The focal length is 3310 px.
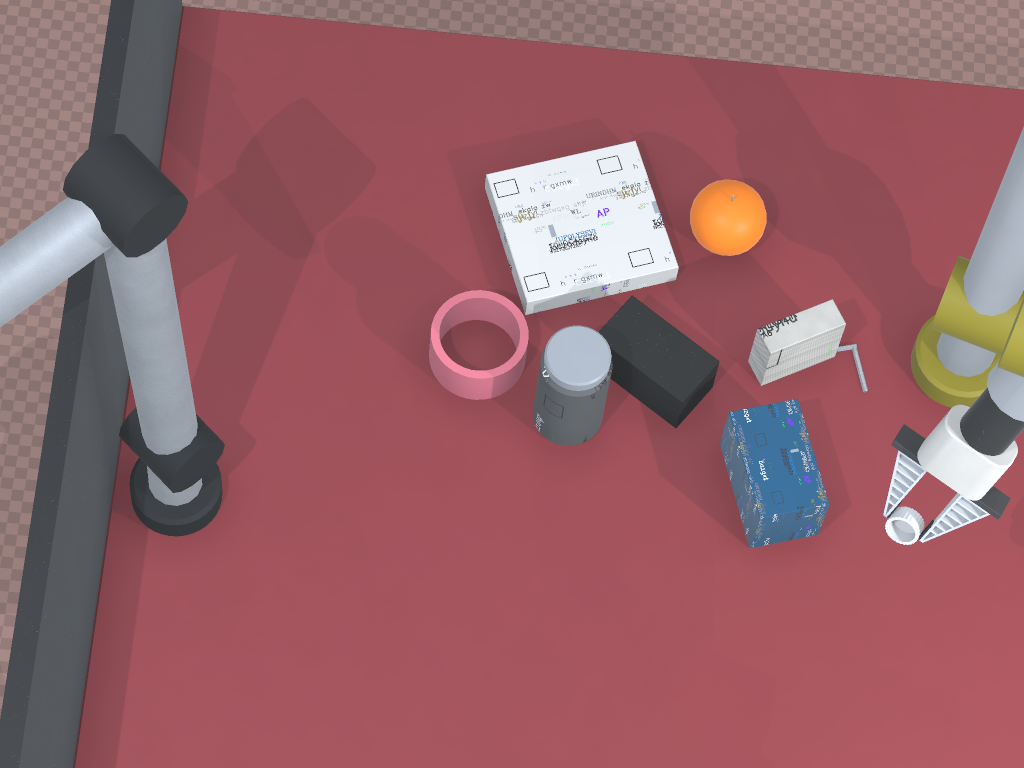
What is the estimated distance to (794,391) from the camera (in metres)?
3.151

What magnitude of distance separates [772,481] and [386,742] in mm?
425

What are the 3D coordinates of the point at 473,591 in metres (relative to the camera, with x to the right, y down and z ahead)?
(-0.035, 0.191, 3.047)

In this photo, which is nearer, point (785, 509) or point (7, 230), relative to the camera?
point (785, 509)

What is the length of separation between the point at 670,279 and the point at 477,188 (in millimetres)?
210

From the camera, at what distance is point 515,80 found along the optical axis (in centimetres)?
327.6

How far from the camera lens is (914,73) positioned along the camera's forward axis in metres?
4.228

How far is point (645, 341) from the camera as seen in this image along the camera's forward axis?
309.6 cm

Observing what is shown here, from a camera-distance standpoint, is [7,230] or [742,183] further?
[7,230]

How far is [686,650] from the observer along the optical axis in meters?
3.034

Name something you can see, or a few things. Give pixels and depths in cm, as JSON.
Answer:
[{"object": "box", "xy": [774, 473], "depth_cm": 303.3}, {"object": "hex key", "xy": [857, 363], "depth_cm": 316.2}]

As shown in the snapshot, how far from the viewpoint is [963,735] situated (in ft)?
9.892

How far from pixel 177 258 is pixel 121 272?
1.969 ft

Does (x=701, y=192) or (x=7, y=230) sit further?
(x=7, y=230)

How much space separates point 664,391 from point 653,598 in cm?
19.3

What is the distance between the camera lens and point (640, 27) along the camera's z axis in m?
4.233

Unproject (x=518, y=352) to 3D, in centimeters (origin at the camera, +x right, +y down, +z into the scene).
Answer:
(0.6, -3.0, 309.8)

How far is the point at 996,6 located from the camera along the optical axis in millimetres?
4277
